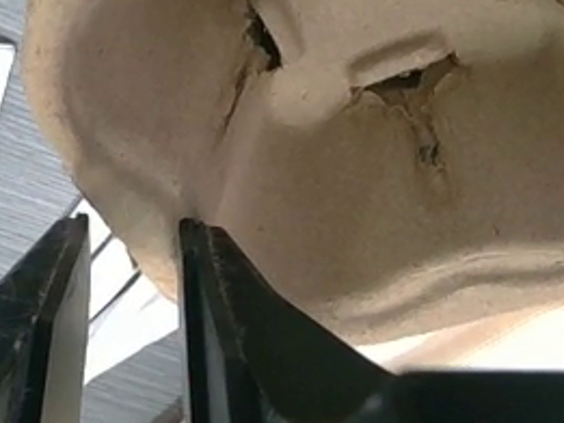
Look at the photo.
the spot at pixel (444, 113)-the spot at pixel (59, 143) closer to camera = spot at pixel (59, 143)
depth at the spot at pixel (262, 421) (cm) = 6.4
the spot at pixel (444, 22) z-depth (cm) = 16.6
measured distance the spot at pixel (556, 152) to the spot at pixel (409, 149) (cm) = 2.7
